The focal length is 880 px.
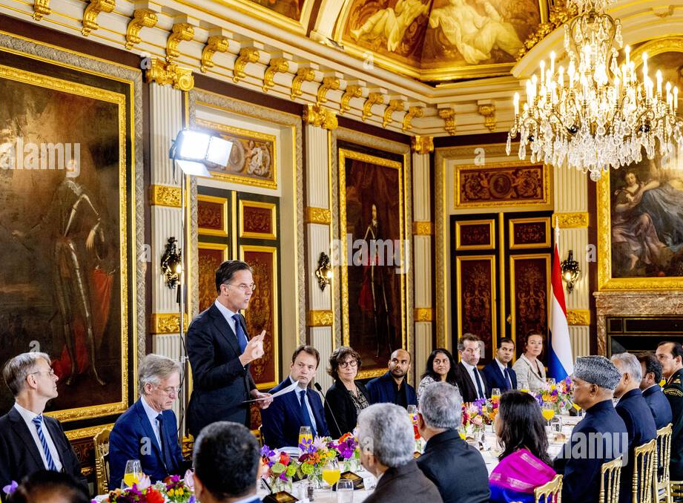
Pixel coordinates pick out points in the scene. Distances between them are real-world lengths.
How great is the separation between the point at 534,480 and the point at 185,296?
18.0 feet

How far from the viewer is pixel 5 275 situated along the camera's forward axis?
7.55 meters

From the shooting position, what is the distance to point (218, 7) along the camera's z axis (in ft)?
30.7

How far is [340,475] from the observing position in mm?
5015

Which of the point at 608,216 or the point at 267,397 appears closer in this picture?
the point at 267,397

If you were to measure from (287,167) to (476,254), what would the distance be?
3.90 metres

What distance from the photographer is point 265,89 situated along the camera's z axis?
35.3ft

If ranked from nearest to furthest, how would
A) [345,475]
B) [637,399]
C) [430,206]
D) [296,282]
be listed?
1. [345,475]
2. [637,399]
3. [296,282]
4. [430,206]

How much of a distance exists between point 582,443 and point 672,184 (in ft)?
25.3

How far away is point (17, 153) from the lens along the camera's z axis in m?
7.71

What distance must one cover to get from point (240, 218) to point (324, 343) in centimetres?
208

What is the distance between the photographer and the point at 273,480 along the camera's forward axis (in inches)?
194

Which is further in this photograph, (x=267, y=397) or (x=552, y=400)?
(x=552, y=400)

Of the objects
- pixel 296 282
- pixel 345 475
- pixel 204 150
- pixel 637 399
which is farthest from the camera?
pixel 296 282

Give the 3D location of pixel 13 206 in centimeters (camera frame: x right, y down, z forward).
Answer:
(-280, -38, 765)

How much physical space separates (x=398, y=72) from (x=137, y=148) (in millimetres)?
5403

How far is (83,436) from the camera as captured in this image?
26.7ft

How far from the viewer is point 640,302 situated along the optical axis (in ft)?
39.8

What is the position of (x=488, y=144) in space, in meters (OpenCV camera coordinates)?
(2.29, -1.67, 13.74)

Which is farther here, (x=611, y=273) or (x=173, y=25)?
(x=611, y=273)

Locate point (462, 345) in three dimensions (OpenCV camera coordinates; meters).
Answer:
(1.28, 0.99, 9.25)

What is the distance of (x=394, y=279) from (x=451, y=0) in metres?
4.29

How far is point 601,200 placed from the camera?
1246 centimetres
